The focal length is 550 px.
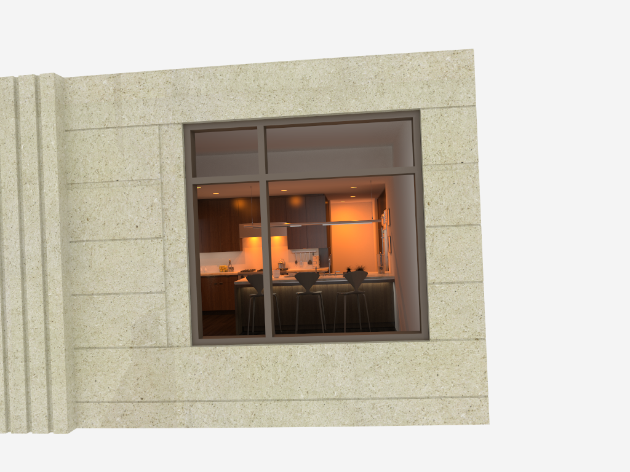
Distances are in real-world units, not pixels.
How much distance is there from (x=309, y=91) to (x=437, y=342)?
2.67 metres

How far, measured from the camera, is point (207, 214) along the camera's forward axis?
1234 centimetres

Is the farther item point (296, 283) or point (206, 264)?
point (206, 264)

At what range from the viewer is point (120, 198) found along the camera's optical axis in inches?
213

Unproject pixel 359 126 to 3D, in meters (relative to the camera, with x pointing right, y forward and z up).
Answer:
(0.57, 6.96, 1.39)

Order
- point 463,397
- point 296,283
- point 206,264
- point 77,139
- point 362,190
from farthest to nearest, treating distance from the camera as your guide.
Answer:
1. point 206,264
2. point 362,190
3. point 296,283
4. point 77,139
5. point 463,397

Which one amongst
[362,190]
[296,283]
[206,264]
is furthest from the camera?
[206,264]

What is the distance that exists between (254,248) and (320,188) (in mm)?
2493

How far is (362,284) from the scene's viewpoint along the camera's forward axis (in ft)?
31.0

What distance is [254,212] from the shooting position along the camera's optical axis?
12.3m

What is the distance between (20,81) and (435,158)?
4.11m

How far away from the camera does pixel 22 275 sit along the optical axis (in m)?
5.39

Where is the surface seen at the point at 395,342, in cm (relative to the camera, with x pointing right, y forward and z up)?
(77, 518, -101)

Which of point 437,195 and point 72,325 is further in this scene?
point 72,325

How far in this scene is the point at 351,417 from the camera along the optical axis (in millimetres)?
5186

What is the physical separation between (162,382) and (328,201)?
953cm

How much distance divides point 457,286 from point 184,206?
2.73 m

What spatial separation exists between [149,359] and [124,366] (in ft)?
0.87

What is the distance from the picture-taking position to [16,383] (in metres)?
5.37

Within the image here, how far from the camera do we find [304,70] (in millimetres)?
5224

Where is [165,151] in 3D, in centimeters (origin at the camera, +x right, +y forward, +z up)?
(-147, 538, 83)

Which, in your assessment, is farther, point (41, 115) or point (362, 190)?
point (362, 190)

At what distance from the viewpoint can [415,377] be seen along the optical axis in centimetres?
514
